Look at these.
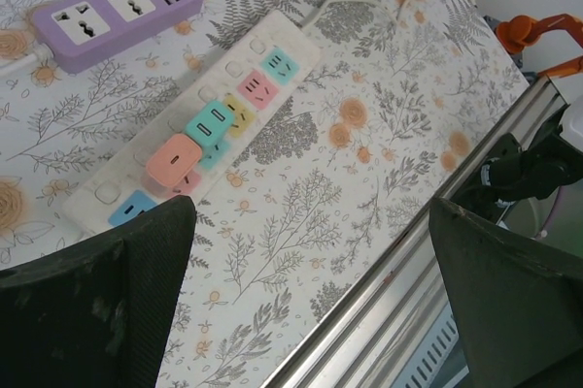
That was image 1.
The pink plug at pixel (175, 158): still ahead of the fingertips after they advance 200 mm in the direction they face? No
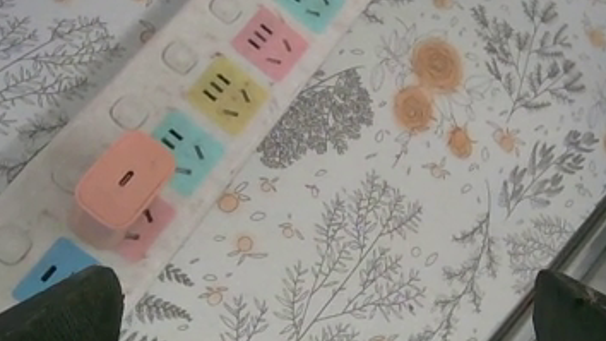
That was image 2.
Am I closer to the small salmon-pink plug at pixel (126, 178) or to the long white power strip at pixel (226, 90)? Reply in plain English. The small salmon-pink plug sits closer.
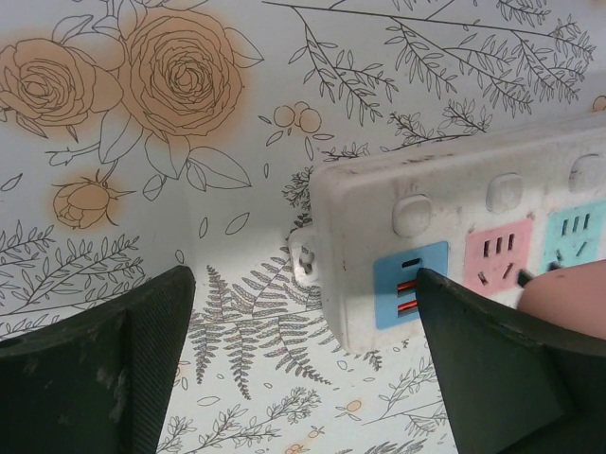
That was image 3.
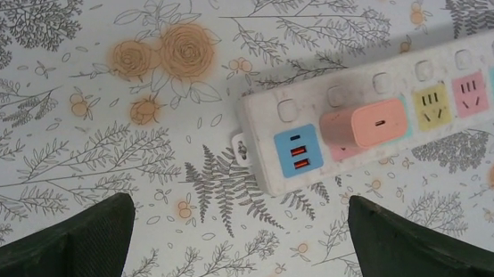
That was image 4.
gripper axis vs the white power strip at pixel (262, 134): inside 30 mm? No
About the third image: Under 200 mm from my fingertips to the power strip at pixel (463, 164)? Yes
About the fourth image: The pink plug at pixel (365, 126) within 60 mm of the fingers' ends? No
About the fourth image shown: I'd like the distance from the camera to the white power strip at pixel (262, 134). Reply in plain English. Roughly 255 mm from the viewpoint.
